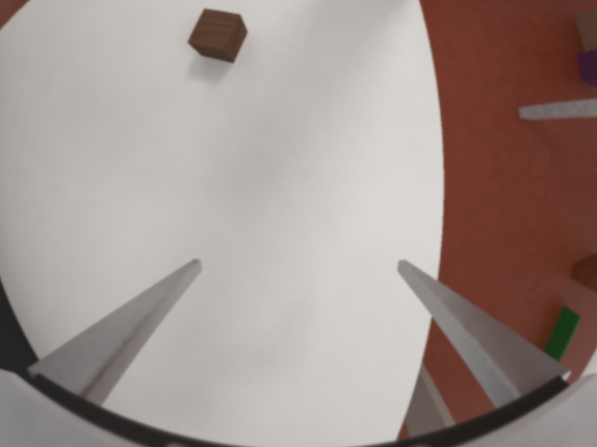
> I need to center on the cube located at (218, 34). Shift left or right?
Left
> Estimate the distance between the camera and the cube located at (218, 34).
6.4 in
> Would lining up on pixel (388, 0) mean heading right?
Yes
> In the robot's wrist image, does the tool tip move up or down to aim at the cube located at (218, 34)?
Up
> Give the horizontal offset in the image from the fingertips to pixel (199, 384).
5.4 in left
